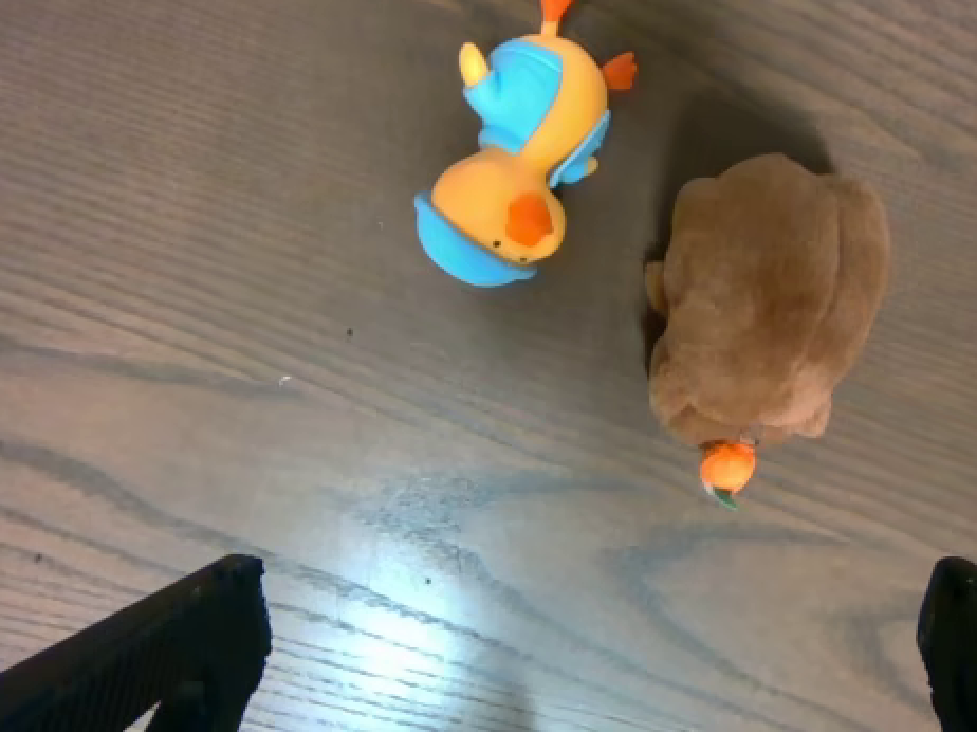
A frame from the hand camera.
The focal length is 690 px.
I need the approach-axis distance from the fingertips to the duck seen at (510, 161). Report lengths in millimetres. Number only.
190
I need the approach-axis distance from the fingertips to the brown toy seen at (770, 299). Report lengths in millimetres. Number only.
139
Using the camera on my hand, how far up or down is the duck seen at (510, 161) from where I point? Report lengths in millimetres. Number only. Count down as positive.
-23
lateral offset of the duck seen at (510, 161) from the gripper fingers? Report lengths in millimetres. Number only. Count right as positive.
-27
Relative to my fingertips, how far to the side is the brown toy seen at (770, 299)? Report lengths in millimetres. Number only. Count right as positive.
+61
